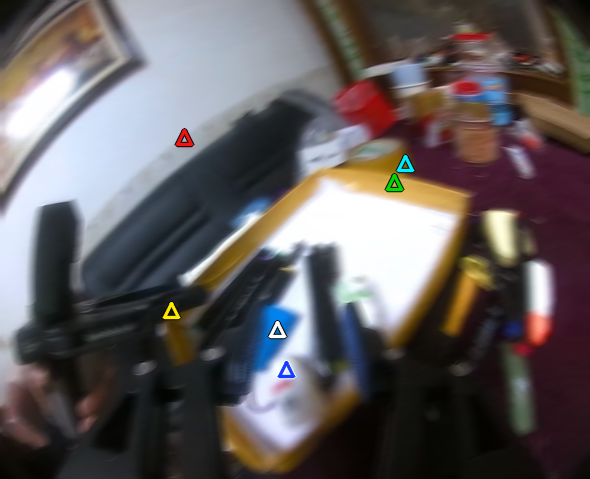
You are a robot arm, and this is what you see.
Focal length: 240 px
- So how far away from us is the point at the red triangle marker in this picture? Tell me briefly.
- Estimated at 45.0 inches.
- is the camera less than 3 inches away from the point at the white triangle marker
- Nope.
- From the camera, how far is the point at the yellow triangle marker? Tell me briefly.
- Estimated at 5.9 inches.
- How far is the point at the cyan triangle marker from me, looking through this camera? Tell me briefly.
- 13.0 inches from the camera.
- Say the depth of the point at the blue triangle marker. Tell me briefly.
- I'd estimate 6.1 inches.
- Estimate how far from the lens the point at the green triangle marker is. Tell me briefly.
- I'd estimate 10.8 inches.
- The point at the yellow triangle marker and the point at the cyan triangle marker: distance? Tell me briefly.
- My estimate is 14.4 inches.
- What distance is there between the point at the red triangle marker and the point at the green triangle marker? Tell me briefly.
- Straight line: 49.7 inches.
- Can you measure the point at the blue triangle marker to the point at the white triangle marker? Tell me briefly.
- Around 2.1 inches, point to point.
